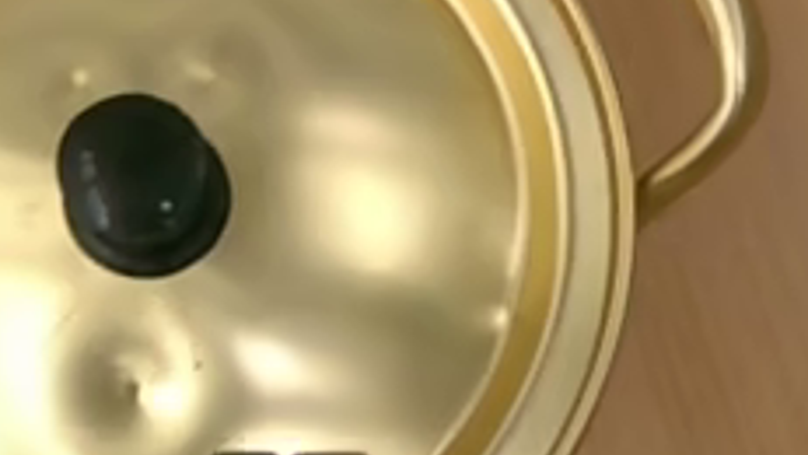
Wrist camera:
the lid knob distance from lens (cm) ... 21
width across the lid knob (cm) ... 3
